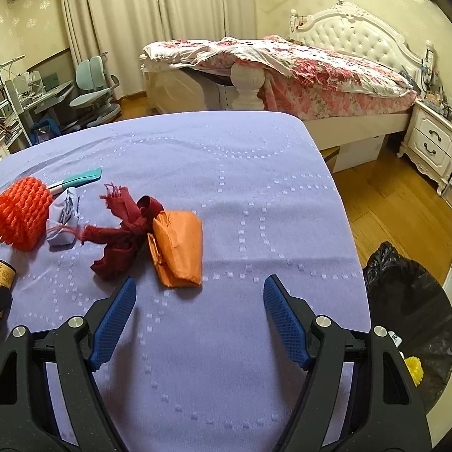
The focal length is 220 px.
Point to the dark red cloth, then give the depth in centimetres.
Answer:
123,233, 12.4 centimetres
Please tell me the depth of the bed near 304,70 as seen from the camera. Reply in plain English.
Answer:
The image puts the bed near 304,70 at a depth of 47.6 centimetres.
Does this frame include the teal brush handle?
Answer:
Yes
